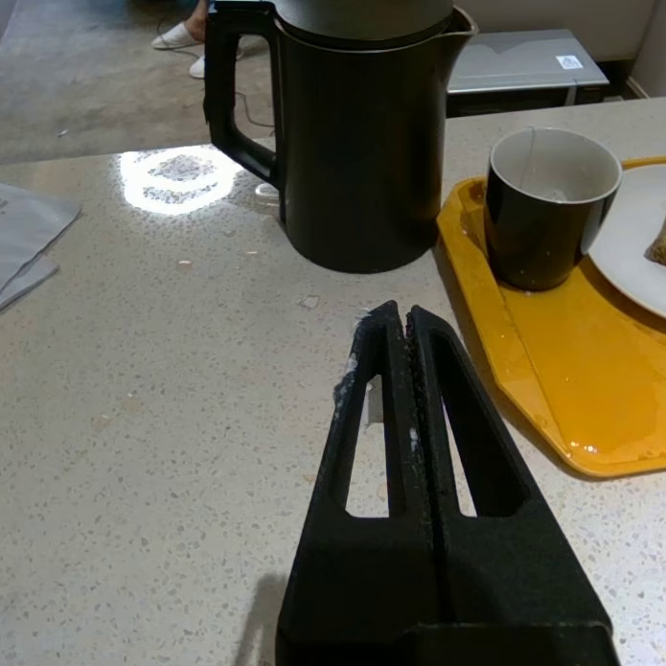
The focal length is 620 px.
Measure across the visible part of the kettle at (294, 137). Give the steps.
True size ≈ 18.2 cm
Opposite edges: (210, 137), (444, 137)
Size in pixels = 444 − 210 = 234 px
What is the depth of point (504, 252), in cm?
46.0
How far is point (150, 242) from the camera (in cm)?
52.2
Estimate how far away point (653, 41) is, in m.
2.011
